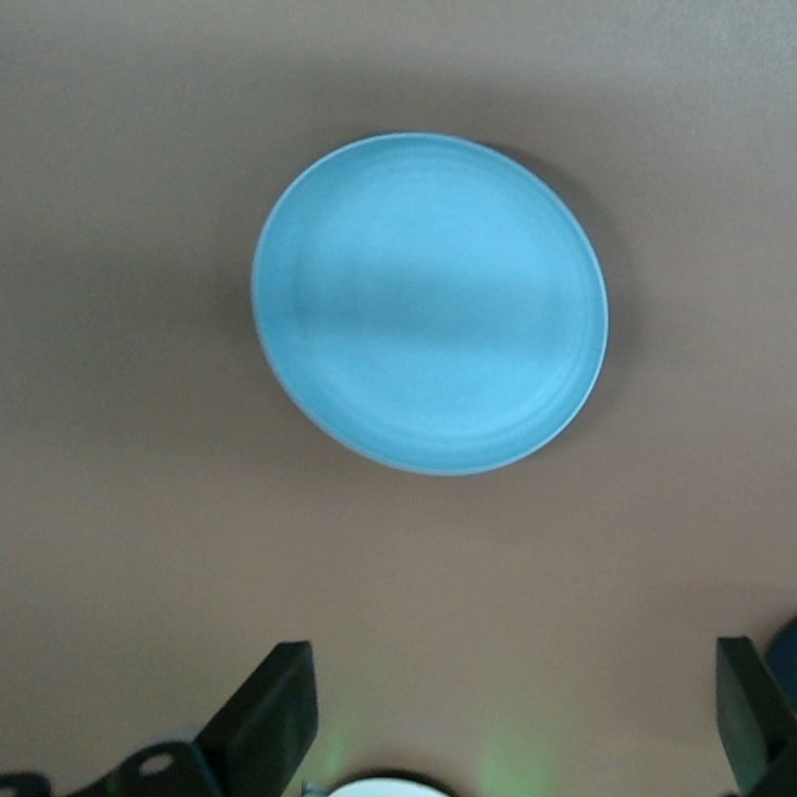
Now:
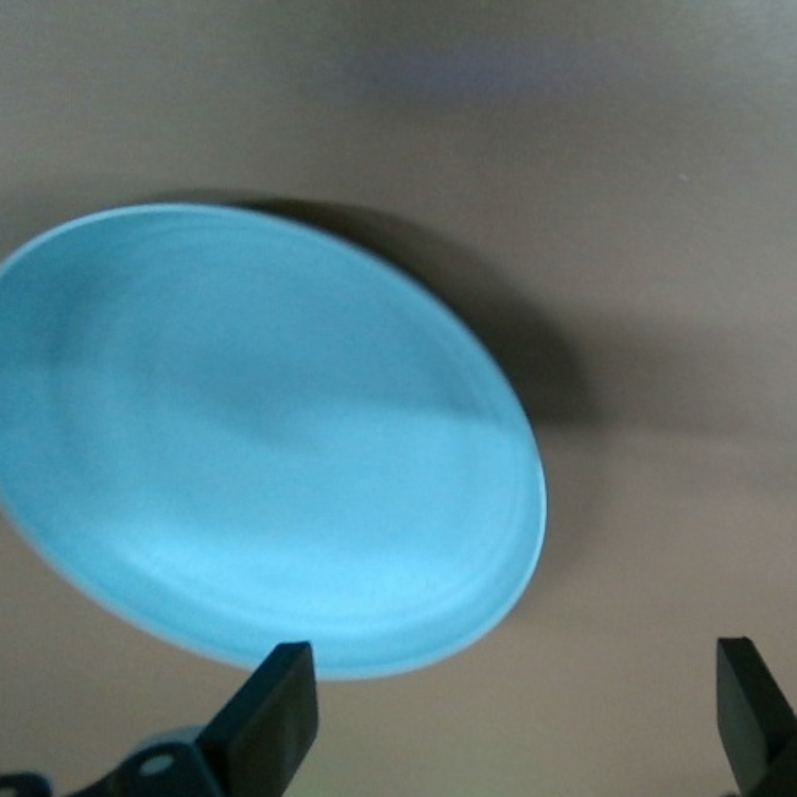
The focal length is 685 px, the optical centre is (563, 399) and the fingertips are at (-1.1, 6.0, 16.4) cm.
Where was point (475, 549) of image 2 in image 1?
[556, 362]
